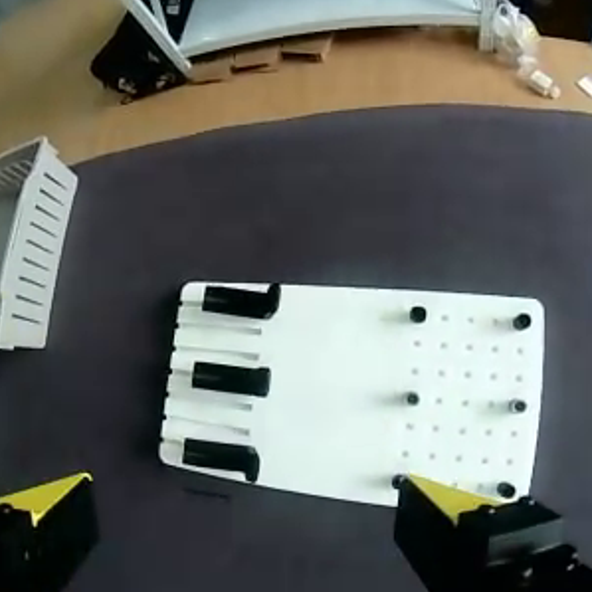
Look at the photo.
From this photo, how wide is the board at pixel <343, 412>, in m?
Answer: 0.159m
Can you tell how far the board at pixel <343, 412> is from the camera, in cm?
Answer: 30.1cm
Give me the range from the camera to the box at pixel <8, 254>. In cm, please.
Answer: 35.9cm
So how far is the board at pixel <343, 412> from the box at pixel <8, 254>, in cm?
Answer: 34.5cm
